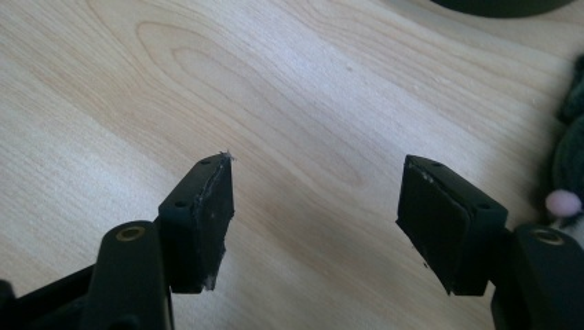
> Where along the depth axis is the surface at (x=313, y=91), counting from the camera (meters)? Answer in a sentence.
The camera sees the surface at (x=313, y=91) at a depth of 0.137 m.
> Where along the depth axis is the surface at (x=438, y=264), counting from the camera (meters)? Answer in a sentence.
The camera sees the surface at (x=438, y=264) at a depth of 0.077 m.
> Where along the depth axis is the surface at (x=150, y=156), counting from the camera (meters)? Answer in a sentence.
The camera sees the surface at (x=150, y=156) at a depth of 0.131 m.
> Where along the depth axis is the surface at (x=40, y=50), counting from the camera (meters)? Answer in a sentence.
The camera sees the surface at (x=40, y=50) at a depth of 0.135 m.
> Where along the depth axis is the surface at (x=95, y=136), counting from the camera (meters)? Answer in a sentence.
The camera sees the surface at (x=95, y=136) at a depth of 0.131 m.
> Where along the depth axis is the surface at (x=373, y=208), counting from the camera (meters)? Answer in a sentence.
The camera sees the surface at (x=373, y=208) at a depth of 0.131 m.
